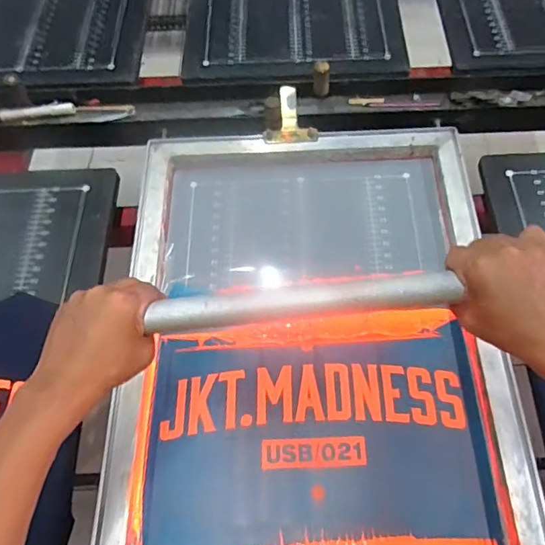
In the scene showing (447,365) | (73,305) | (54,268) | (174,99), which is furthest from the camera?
(174,99)

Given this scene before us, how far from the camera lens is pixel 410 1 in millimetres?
2074

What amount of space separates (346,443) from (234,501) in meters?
0.140

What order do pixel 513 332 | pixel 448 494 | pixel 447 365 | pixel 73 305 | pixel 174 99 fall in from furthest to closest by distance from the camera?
pixel 174 99 → pixel 447 365 → pixel 448 494 → pixel 73 305 → pixel 513 332

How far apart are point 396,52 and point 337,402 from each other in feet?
2.072

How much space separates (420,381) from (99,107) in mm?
671

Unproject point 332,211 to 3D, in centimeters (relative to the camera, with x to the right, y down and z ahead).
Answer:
(8.8, -8.5, 72.2)

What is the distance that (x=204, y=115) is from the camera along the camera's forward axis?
844 mm

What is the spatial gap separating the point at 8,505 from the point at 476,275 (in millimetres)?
383

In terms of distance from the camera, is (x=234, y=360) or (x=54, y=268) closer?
(x=234, y=360)

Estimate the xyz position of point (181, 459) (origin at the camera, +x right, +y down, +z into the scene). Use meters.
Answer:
(-0.103, 0.216, 0.560)

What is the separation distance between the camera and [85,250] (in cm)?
72.0

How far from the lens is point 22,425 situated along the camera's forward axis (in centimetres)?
36.7

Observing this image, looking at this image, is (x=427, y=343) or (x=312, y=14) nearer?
(x=427, y=343)

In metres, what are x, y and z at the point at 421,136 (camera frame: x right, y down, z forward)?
(0.224, -0.200, 0.757)

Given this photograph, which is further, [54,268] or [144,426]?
[54,268]

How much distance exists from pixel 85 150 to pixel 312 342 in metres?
0.517

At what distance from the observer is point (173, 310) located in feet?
1.427

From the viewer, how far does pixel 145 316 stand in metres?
0.432

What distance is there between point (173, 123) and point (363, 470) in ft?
1.995

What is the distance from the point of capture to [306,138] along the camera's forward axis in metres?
0.778

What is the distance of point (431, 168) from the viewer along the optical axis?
751 millimetres

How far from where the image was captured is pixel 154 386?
1.973 feet
